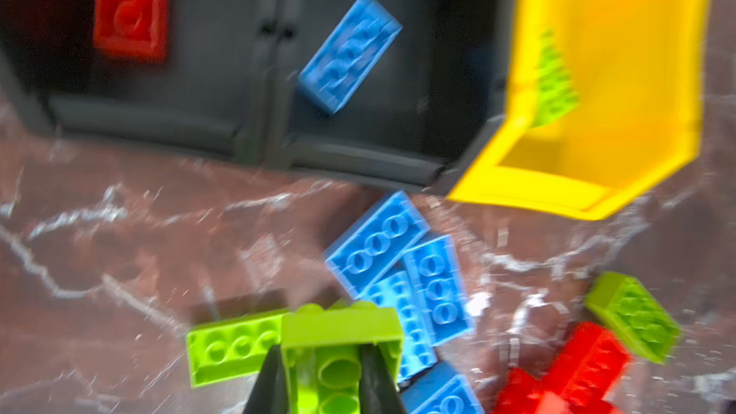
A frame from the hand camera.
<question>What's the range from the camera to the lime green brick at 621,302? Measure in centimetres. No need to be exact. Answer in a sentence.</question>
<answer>It's about 25 centimeters away.</answer>
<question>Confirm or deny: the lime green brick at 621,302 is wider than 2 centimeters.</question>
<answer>Yes</answer>
